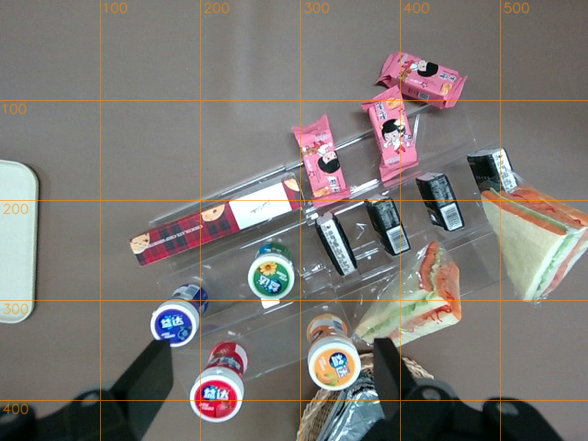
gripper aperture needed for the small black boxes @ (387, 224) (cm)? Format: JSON {"value_cm": 3.4}
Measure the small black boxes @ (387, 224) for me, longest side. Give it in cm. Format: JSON {"value_cm": 7.8}
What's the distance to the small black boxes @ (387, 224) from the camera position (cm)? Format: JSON {"value_cm": 43.7}
